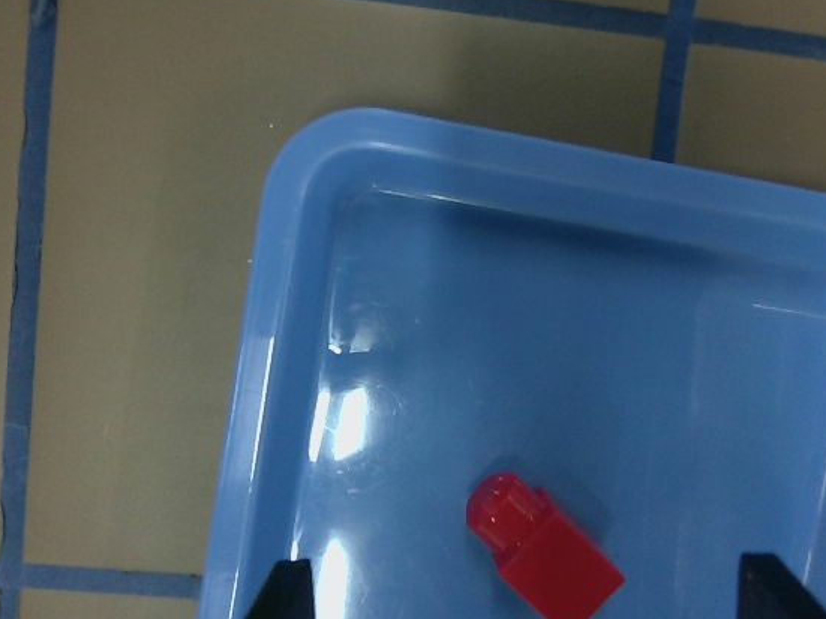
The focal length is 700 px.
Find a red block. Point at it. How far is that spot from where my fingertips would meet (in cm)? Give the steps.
Where the fingertips would meet: pixel (521, 571), depth ≈ 16.0 cm
Red block: pixel (544, 558), depth ≈ 25.2 cm
Forward = object depth - fingertip depth = 25.2 - 16.0 = 9.2 cm
Right of the fingertips ≈ 1.6 cm
Down from the fingertips ≈ 2.8 cm
Distance = √(forward² + right² + down²) = √(9.2² + 1.6² + 2.8²) = 9.7 cm
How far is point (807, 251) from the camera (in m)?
0.27
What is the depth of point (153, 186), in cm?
25.8
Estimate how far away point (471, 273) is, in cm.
27.0
